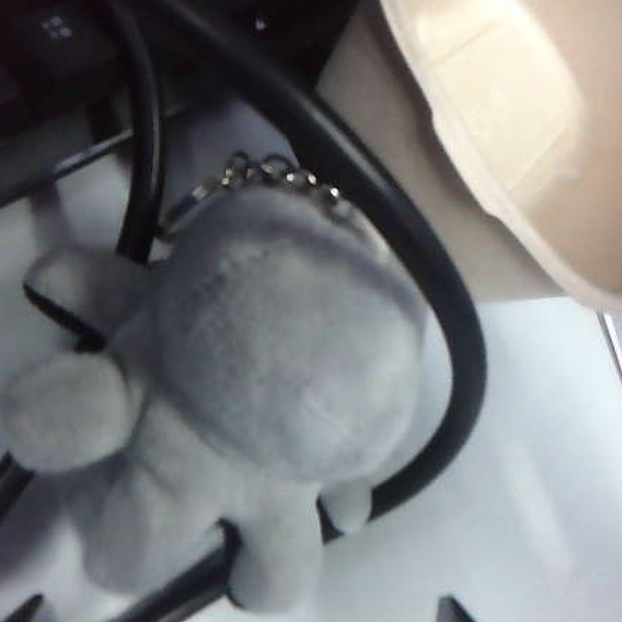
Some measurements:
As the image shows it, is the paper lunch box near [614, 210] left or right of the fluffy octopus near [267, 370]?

right

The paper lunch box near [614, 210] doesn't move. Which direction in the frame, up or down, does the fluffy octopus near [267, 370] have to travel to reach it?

up

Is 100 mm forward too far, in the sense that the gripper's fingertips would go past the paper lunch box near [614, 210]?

no

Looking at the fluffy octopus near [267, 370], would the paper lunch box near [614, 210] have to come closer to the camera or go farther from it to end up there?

closer

